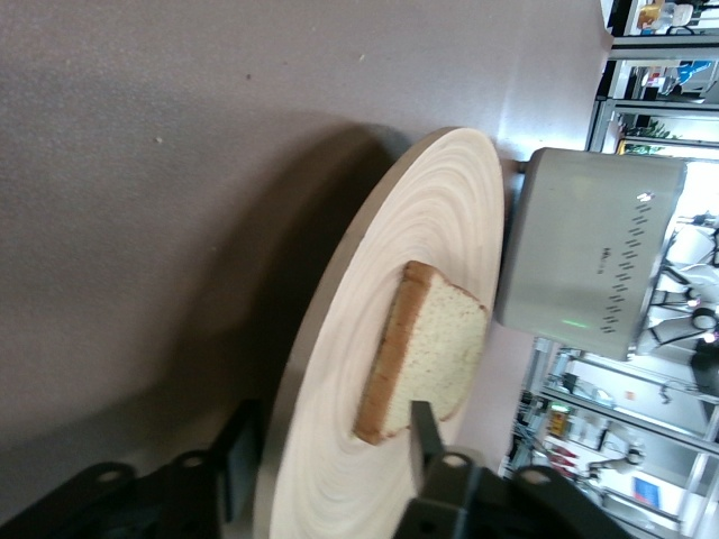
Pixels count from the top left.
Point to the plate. (449, 215)
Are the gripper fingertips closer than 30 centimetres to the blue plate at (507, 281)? I can't tell, because I don't see any blue plate.
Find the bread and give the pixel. (433, 349)
